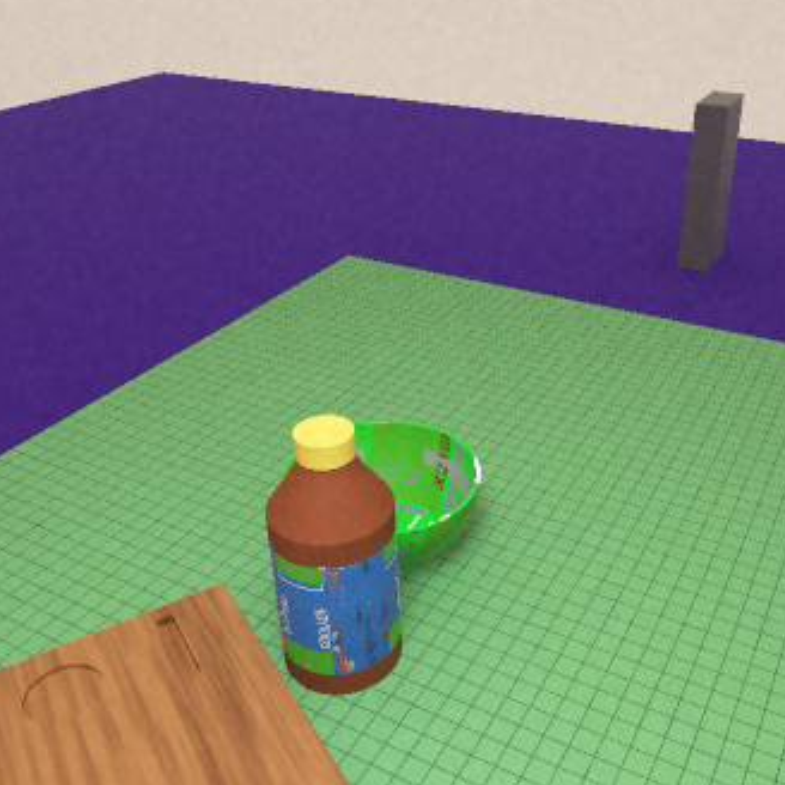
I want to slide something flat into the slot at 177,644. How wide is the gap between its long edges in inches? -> about 0.4 inches
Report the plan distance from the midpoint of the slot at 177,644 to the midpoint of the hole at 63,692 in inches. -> about 2.4 inches
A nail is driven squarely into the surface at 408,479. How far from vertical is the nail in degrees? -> about 55 degrees
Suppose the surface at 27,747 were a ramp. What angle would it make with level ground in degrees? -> about 0 degrees
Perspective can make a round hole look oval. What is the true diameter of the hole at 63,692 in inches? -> about 1.6 inches
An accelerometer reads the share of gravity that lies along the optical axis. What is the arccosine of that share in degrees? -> about 60 degrees
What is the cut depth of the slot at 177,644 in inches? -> about 0.2 inches
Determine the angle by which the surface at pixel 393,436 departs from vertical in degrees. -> about 14 degrees
